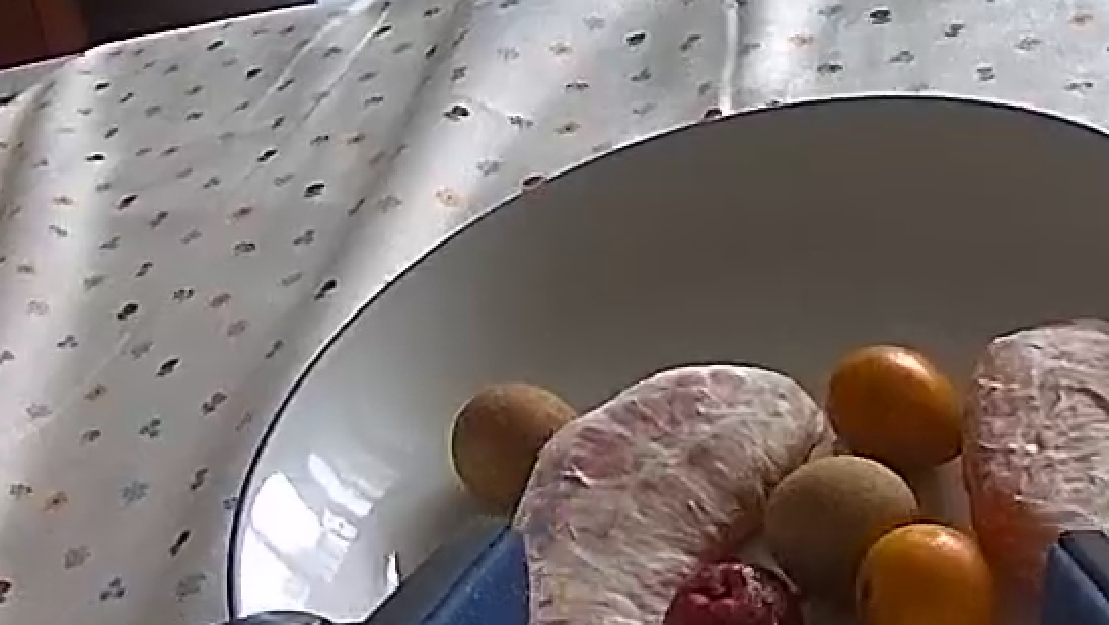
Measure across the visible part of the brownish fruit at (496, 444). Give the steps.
True size ≈ 2.8 cm
Edges: (467, 491), (534, 385)
Size in pixels = √((534 - 467)² + (491 - 385)²) = 125 px
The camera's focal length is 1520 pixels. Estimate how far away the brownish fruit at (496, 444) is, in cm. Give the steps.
Depth = focal length · true size / size in pixels = 1520 · 2.8 / 125 = 34.0 cm
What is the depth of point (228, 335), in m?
0.42
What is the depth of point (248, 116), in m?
0.54
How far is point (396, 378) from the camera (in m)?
0.33
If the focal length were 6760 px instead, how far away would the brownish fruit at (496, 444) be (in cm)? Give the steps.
Depth = focal length · true size / size in pixels = 6760 · 2.8 / 125 = 151.4 cm
